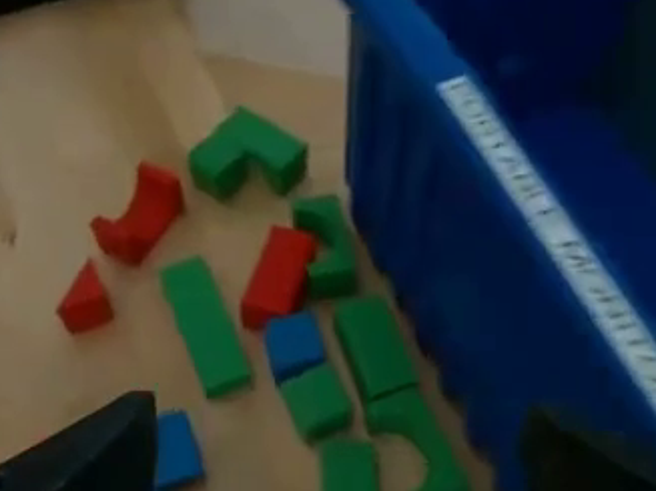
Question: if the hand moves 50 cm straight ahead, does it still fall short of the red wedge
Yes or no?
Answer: No

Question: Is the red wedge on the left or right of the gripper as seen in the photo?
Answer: Left

